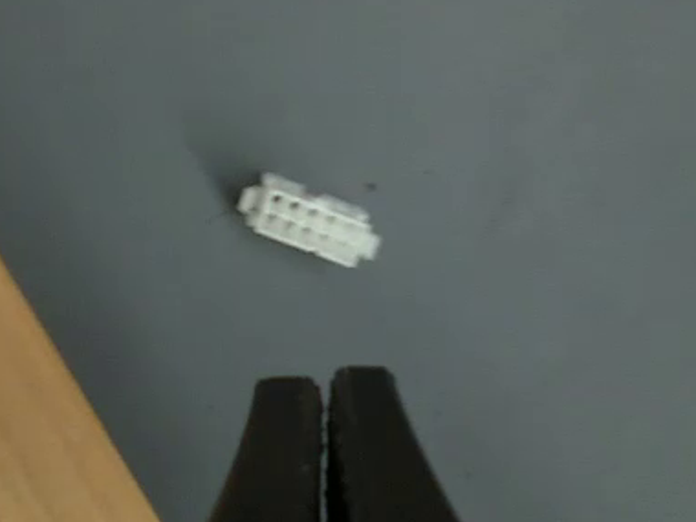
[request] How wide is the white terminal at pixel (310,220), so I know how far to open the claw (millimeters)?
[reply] Approximately 13 mm.
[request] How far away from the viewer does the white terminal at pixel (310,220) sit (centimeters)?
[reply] Approximately 24.0 cm.
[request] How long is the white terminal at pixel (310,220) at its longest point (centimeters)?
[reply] Approximately 3.3 cm.
